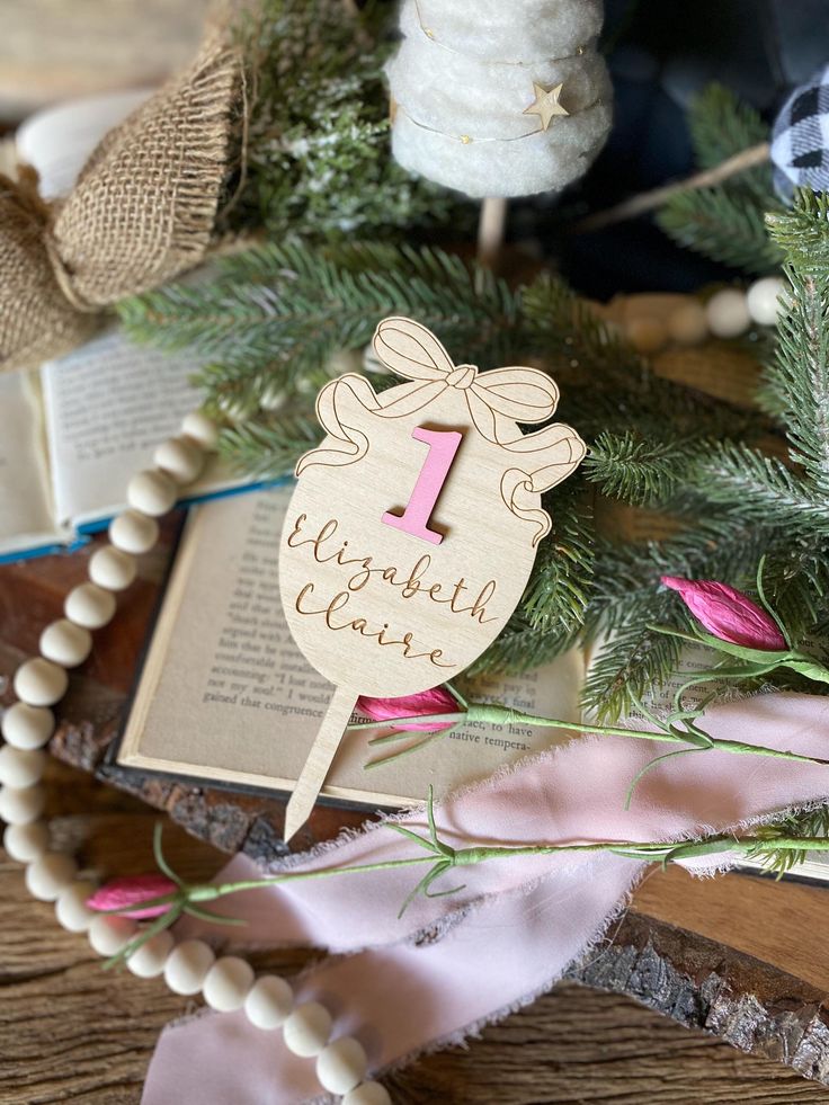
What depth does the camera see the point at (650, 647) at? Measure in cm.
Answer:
45.5
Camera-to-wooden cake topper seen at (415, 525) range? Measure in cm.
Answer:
43.0
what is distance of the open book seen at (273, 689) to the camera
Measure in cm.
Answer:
49.7
